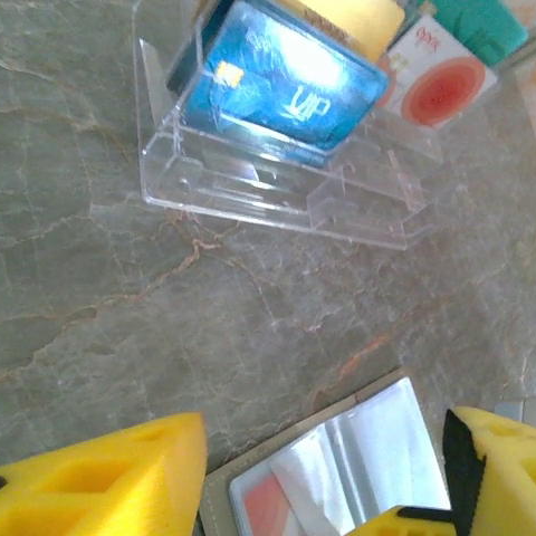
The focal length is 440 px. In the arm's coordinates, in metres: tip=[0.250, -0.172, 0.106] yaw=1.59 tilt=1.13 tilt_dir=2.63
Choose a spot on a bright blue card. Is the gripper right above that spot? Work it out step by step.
Bright blue card: pixel (286, 77)
Going straight down, the gripper lands at: (130, 450)
Offset right in the image ≈ 0.014 m
Offset up in the image ≈ 0.145 m
Image right, in the arm's axes = (cos(yaw), sin(yaw)) = (cos(1.59), sin(1.59)) = (-0.019, 1.000)
Image up, in the arm's axes = (-sin(yaw), cos(yaw)) = (-1.000, -0.019)
Move = offset right * image right + offset up * image up = 0.014 * (-0.019, 1.000) + 0.145 * (-1.000, -0.019) = (-0.145, 0.011) m
Target = tip + move = (0.250, -0.172) + (-0.145, 0.011) = (0.105, -0.161) m
Distance to move = sqrt((-0.145)^2 + 0.011^2) = 0.145 m
Lined up (within 0.02 m)? 0.145 >= 0.02, so no
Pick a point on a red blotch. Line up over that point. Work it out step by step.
Red blotch: pixel (442, 84)
Going straight down, the gripper lands at: (130, 450)
Offset right in the image ≈ 0.110 m
Offset up in the image ≈ 0.198 m
Image right, in the arm's axes = (cos(yaw), sin(yaw)) = (cos(1.59), sin(1.59)) = (-0.019, 1.000)
Image up, in the arm's axes = (-sin(yaw), cos(yaw)) = (-1.000, -0.019)
Move = offset right * image right + offset up * image up = 0.110 * (-0.019, 1.000) + 0.198 * (-1.000, -0.019) = (-0.200, 0.106) m
Target = tip + move = (0.250, -0.172) + (-0.200, 0.106) = (0.050, -0.066) m
Distance to move = sqrt((-0.200)^2 + 0.106^2) = 0.226 m
Lined up before the move (within 0.02 m)? 0.226 >= 0.02, so no
